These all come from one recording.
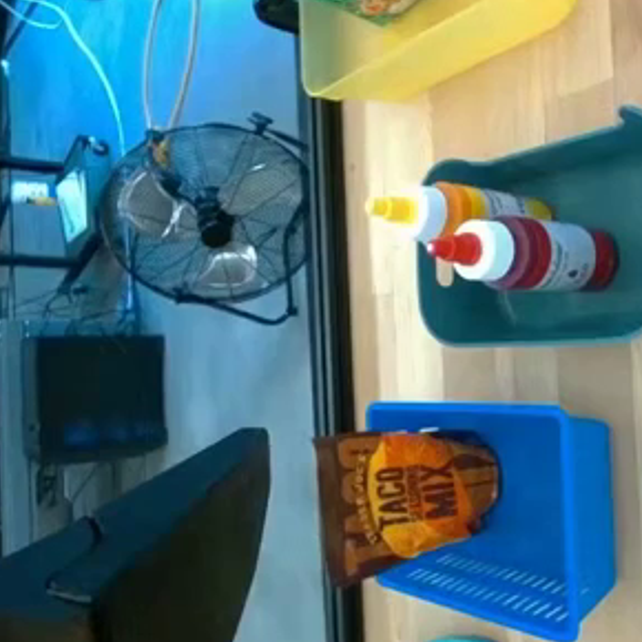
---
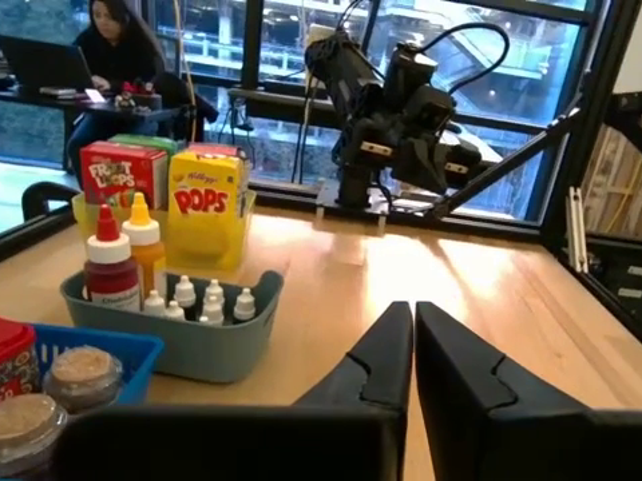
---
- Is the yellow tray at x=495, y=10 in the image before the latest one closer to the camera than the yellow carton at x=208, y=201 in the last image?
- Yes
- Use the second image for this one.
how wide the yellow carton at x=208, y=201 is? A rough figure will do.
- 0.09 m
